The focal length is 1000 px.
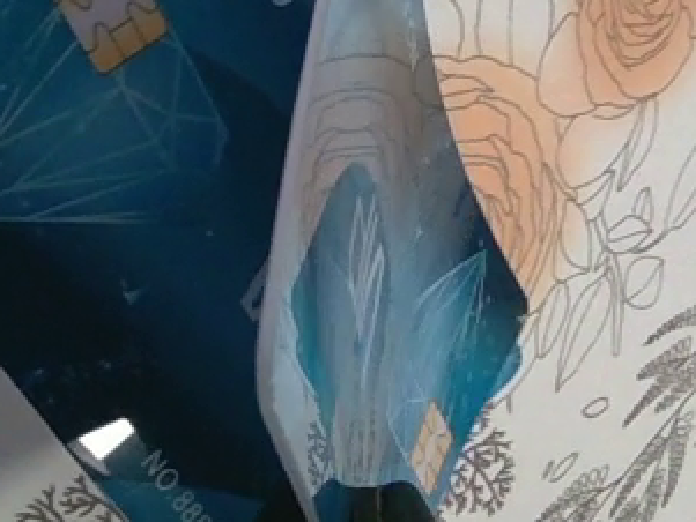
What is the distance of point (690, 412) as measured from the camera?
17.2cm

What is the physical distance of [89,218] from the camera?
98 mm

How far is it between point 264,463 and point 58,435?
0.03 meters

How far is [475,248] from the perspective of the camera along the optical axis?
12.8 centimetres

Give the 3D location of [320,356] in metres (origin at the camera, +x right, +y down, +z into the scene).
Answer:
(-0.003, 0.009, 0.095)

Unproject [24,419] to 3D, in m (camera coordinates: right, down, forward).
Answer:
(-0.033, 0.016, 0.101)

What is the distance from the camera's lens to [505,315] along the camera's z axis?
0.451 ft

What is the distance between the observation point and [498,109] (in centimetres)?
12.5

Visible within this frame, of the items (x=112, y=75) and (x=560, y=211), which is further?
(x=560, y=211)

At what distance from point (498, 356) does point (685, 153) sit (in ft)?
0.14

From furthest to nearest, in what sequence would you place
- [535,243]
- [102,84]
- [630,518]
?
[630,518] → [535,243] → [102,84]

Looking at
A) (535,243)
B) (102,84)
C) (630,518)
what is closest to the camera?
(102,84)

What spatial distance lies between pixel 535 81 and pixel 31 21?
6.5cm

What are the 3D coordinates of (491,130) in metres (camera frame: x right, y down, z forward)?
(0.018, -0.017, 0.125)

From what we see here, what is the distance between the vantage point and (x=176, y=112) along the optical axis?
0.10 m

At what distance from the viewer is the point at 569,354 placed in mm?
149

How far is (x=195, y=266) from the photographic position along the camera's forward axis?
10.7 cm

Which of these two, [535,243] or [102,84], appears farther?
[535,243]

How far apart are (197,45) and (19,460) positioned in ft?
0.15

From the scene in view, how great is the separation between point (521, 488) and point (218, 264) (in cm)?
6.7

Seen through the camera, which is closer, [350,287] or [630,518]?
[350,287]

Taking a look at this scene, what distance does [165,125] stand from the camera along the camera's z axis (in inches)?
3.91
